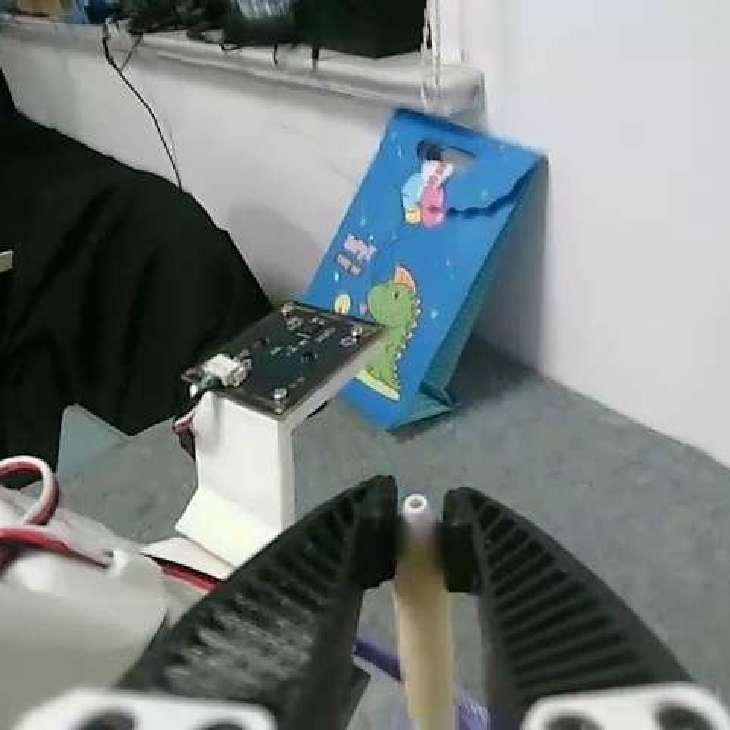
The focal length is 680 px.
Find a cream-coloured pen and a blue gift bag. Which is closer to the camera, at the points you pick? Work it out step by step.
Cream-coloured pen: pixel (422, 625), depth ≈ 13.4 cm
Blue gift bag: pixel (418, 274), depth ≈ 62.5 cm
Comparison: 13.4 < 62.5
Closer: cream-coloured pen
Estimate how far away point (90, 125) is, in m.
1.567
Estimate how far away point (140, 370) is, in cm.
92.7
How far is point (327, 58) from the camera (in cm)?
73.7
